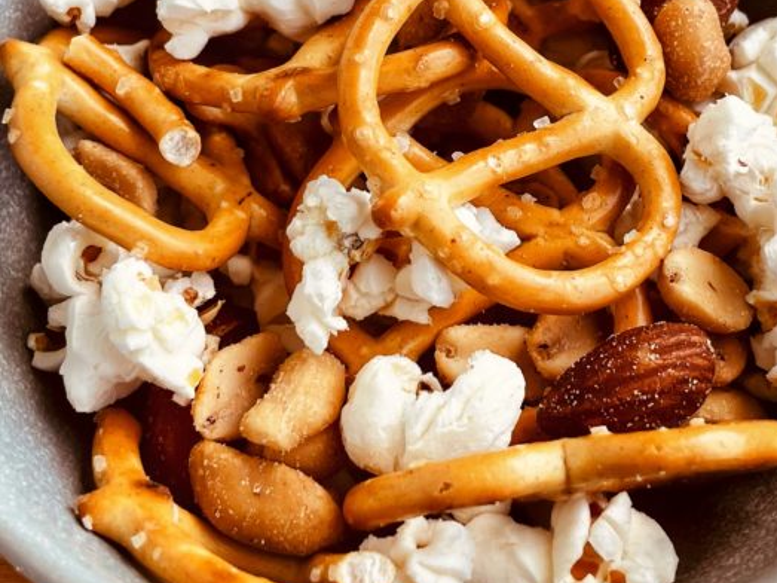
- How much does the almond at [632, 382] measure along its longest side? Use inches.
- 0.8 inches.
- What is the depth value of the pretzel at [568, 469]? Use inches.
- 8.4 inches.
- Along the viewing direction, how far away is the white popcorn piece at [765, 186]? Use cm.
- 23.3 centimetres.
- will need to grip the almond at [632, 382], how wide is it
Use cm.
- 1.1 centimetres.
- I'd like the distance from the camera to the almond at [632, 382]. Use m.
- 0.218 metres.
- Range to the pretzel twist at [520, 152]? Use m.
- 0.223 metres.
